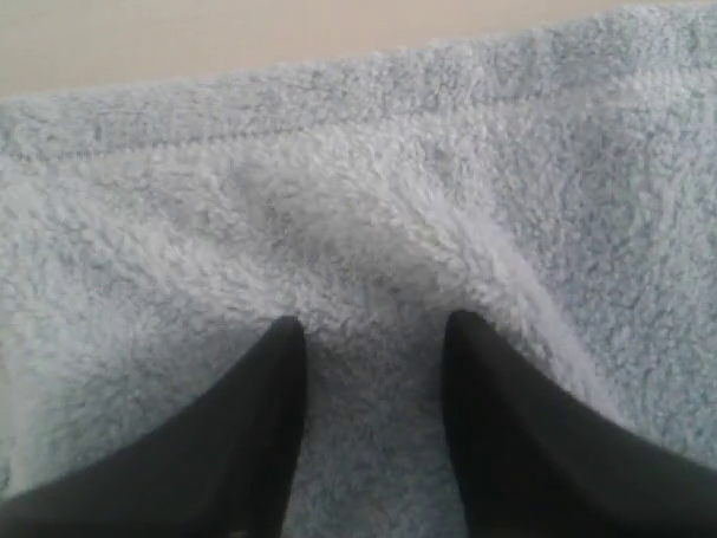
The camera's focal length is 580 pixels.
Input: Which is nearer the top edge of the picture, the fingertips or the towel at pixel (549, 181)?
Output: The towel at pixel (549, 181).
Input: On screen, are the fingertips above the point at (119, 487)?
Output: Yes.
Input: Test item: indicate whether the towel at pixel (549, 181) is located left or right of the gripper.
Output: Right.
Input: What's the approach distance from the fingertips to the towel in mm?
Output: 20 millimeters.
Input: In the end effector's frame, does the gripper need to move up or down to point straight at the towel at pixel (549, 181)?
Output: Up.
